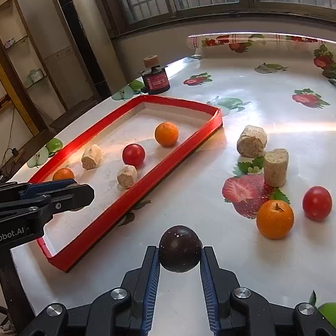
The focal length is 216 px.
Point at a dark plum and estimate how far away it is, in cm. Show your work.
Location: (180, 249)
Edge pixels: (176, 272), (184, 226)
Apparent span = √((184 - 176)² + (272 - 226)²) = 47 px
Real span ≈ 2.7 cm
Depth = focal length · real span / apparent span = 216 · 2.7 / 47 = 12.4 cm
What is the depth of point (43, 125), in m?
1.743
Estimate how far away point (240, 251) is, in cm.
18.4
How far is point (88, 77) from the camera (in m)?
1.729
